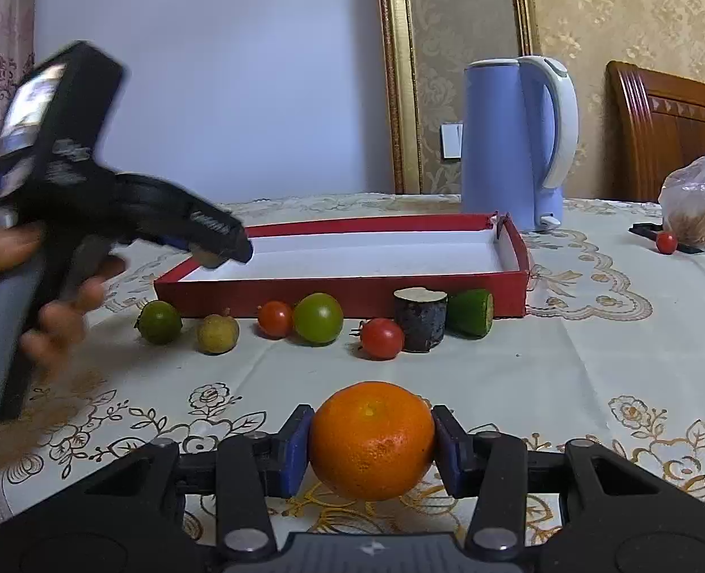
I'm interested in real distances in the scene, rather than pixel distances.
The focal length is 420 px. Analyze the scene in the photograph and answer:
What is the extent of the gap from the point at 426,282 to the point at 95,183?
0.721 ft

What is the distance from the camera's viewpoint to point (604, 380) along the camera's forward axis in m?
0.210

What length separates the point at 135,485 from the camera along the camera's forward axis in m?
0.074

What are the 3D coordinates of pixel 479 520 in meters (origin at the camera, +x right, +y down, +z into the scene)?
(0.020, 0.038, 0.059)

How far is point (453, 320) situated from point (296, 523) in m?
0.174

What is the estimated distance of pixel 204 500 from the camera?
152mm

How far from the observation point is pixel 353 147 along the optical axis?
3.812 ft

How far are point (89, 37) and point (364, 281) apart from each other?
1.457 m

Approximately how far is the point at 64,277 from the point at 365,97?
42.61 inches

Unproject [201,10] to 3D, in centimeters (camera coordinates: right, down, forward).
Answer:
(-46.3, -84.2, 103.2)

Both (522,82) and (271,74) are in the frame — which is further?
(271,74)

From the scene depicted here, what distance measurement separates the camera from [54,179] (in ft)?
0.468

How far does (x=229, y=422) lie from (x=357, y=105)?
3.528ft

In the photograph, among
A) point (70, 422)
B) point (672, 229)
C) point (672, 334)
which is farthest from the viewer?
point (672, 229)

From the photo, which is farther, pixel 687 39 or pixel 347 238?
pixel 687 39

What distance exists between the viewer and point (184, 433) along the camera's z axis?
210 millimetres

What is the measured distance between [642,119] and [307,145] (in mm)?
959

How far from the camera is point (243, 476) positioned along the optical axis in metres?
0.074

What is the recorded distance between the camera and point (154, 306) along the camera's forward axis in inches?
12.43

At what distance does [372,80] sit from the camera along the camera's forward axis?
42.88 inches

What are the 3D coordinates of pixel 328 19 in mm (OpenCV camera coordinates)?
(-76, -760, 1033)

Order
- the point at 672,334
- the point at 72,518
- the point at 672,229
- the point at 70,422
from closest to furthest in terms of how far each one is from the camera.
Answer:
the point at 72,518 → the point at 70,422 → the point at 672,334 → the point at 672,229

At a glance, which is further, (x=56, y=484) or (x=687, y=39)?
(x=687, y=39)
